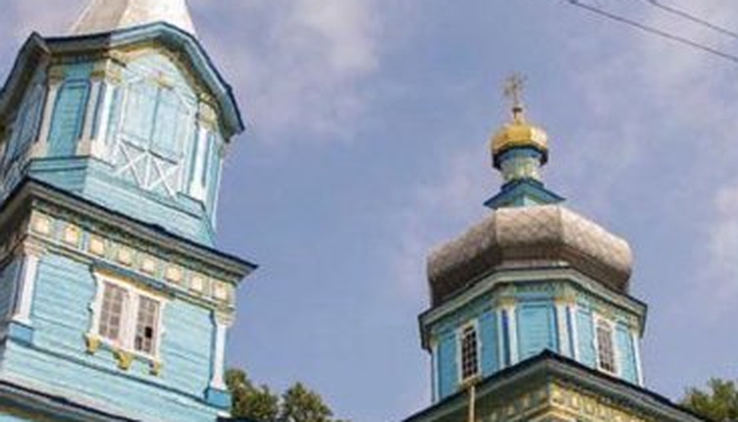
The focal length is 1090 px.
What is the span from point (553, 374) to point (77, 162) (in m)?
9.62

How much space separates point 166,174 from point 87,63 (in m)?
2.53

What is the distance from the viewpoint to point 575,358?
23.3 meters

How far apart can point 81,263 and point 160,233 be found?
151 cm

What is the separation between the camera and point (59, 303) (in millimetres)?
17233

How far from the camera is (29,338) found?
649 inches

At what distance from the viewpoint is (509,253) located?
1009 inches

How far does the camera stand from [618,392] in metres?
21.5

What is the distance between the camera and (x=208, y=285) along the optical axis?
1916cm

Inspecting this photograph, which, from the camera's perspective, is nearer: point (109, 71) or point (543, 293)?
point (109, 71)

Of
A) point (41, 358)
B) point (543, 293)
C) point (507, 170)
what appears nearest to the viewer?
point (41, 358)

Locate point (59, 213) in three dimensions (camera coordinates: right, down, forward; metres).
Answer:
(-5.02, 0.04, 17.75)

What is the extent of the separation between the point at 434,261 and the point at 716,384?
52.6ft

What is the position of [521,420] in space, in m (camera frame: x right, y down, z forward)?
(2.95, 4.07, 21.03)

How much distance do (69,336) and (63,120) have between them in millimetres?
4504

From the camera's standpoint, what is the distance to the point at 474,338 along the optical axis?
82.3ft

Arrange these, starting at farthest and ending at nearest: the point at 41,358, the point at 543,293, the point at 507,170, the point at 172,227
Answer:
the point at 507,170 > the point at 543,293 > the point at 172,227 > the point at 41,358

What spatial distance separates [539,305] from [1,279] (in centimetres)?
1190

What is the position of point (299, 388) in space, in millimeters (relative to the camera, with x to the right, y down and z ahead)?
(-2047, 5223, 31956)

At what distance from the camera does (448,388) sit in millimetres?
25015

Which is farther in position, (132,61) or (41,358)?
(132,61)

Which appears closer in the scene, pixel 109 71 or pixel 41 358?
pixel 41 358

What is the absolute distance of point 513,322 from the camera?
79.9 feet
